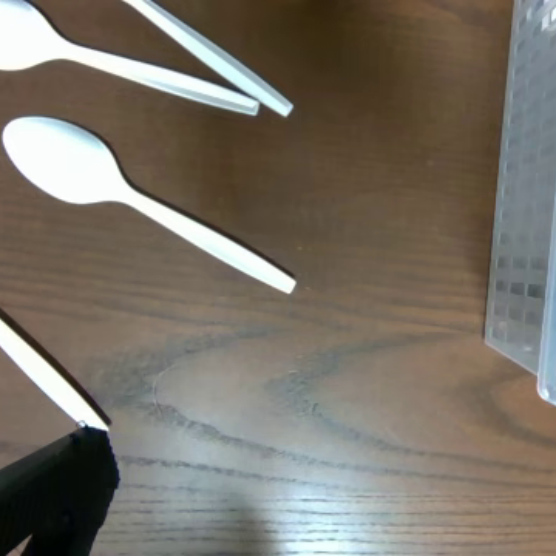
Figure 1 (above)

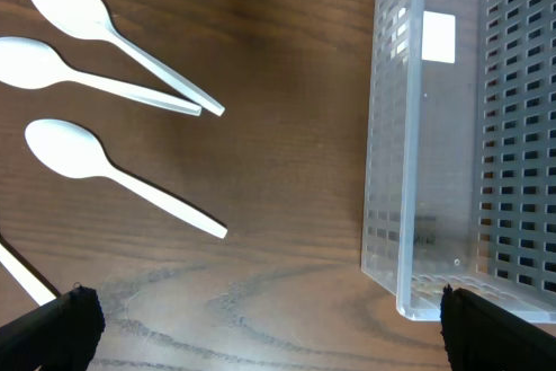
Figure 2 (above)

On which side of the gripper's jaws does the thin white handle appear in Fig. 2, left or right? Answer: Left.
